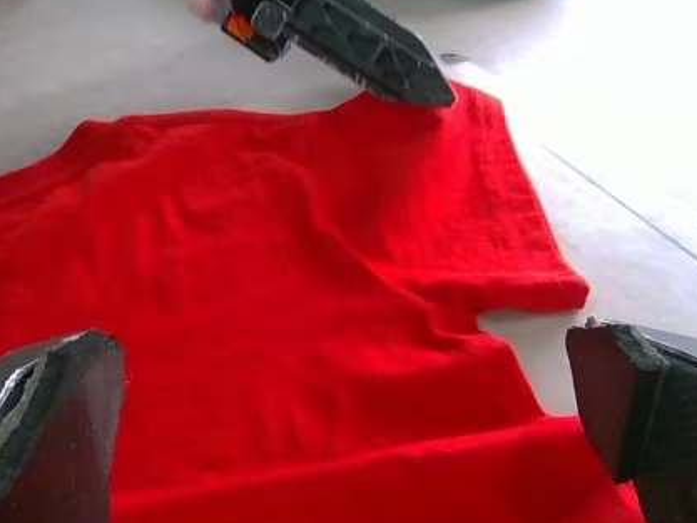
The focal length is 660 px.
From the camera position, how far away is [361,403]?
0.688ft

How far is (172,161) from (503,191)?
14.2 centimetres

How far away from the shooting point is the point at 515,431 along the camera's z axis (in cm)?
19.3

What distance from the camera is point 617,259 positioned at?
0.247m

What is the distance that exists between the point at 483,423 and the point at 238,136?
16.9 cm

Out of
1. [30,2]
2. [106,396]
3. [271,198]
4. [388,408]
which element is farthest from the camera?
[30,2]

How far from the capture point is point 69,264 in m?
0.250

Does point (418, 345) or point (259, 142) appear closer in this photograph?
point (418, 345)

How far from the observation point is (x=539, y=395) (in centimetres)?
21.4

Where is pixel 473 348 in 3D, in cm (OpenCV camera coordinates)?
(4.1, 2.9, 22.1)

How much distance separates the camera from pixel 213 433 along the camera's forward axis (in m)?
0.204

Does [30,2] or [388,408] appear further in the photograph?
[30,2]

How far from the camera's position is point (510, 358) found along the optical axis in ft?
0.712

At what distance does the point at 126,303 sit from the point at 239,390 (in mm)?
60

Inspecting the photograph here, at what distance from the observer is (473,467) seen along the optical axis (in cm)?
18.4

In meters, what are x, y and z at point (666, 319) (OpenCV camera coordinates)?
(0.106, 0.020, 0.228)

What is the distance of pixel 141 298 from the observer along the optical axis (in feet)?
0.794

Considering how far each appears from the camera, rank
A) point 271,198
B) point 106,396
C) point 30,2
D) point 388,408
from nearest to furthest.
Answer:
point 106,396 → point 388,408 → point 271,198 → point 30,2

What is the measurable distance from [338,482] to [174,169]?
0.160m

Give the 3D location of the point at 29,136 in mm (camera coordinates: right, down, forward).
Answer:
(-150, -59, 296)

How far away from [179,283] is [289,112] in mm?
105

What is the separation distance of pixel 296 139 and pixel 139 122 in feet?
0.240

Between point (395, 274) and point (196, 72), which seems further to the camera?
point (196, 72)
